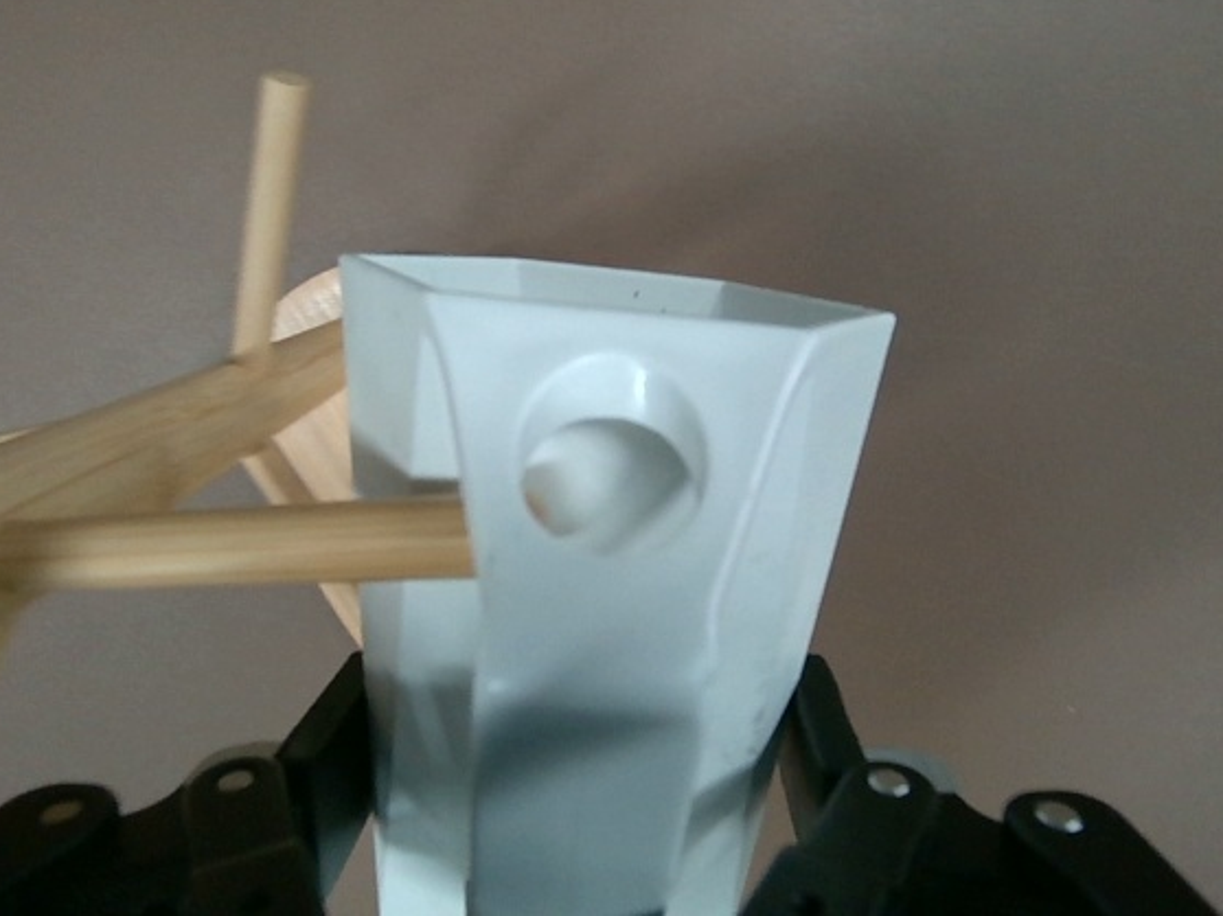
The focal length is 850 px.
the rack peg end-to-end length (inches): 2.4
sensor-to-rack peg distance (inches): 4.2
